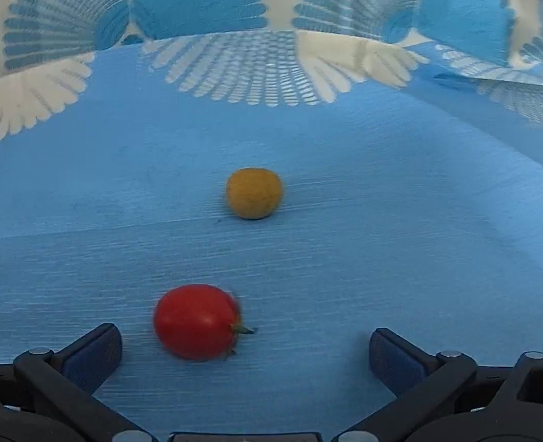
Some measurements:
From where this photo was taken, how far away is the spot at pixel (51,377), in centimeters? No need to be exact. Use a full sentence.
The camera is separated from the spot at pixel (51,377) by 7 centimeters.

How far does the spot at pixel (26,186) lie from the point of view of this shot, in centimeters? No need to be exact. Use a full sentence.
The spot at pixel (26,186) lies at roughly 21 centimeters from the camera.

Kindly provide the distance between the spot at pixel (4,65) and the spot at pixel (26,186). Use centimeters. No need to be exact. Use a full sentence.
The actual distance between the spot at pixel (4,65) and the spot at pixel (26,186) is close to 20 centimeters.

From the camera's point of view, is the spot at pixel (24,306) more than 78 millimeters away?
Yes.

